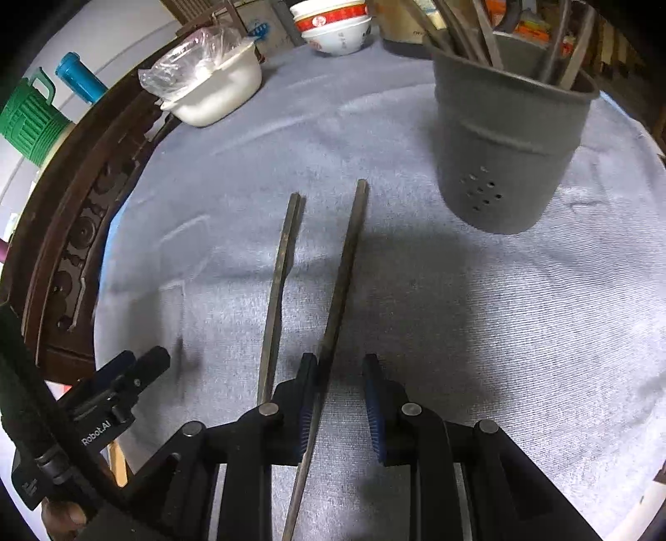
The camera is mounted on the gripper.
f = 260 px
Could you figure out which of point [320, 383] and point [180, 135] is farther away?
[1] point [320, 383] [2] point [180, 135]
[2]
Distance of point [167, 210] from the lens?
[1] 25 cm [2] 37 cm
[1]
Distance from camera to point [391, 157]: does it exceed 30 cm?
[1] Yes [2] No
[2]
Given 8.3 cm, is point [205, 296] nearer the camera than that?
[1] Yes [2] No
[2]
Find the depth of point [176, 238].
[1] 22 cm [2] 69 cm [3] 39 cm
[1]
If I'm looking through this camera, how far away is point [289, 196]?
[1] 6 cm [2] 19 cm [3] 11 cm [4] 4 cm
[2]
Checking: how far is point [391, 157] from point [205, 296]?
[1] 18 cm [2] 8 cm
[1]
